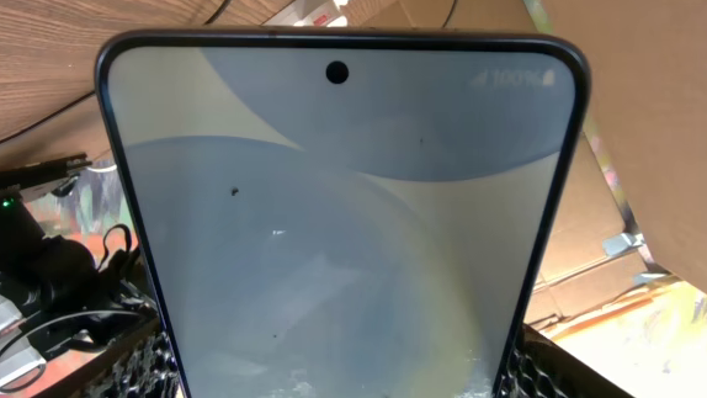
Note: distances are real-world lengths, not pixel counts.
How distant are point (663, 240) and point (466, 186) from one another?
37.20 inches

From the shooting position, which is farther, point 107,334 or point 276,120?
point 107,334

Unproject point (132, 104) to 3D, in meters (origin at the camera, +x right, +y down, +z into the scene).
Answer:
(-0.035, -0.015, 0.062)

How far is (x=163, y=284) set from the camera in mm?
77

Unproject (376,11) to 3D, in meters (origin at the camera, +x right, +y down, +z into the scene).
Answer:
(0.048, -0.393, 0.833)

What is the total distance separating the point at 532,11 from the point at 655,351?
86.7cm

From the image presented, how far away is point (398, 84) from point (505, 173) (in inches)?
0.92

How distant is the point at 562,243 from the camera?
0.951 meters

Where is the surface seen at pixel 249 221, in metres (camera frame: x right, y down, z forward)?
(-0.019, 0.004, 0.071)

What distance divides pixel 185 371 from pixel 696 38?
0.579 m

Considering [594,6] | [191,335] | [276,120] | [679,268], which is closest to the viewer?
[276,120]

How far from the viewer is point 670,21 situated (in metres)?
0.459

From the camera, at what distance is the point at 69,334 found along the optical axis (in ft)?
1.509

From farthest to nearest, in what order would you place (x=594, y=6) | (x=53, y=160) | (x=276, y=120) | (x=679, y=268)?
(x=679, y=268) → (x=594, y=6) → (x=53, y=160) → (x=276, y=120)

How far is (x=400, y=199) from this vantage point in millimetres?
69

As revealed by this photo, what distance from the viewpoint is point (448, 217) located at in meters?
0.071

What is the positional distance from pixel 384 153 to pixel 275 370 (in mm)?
56

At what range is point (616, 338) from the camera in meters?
0.992

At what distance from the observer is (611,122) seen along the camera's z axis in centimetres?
74.2

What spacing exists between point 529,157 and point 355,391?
0.064m

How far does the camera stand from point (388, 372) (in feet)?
0.292

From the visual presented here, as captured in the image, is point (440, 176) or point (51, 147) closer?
point (440, 176)

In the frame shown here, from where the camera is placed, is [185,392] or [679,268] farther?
[679,268]
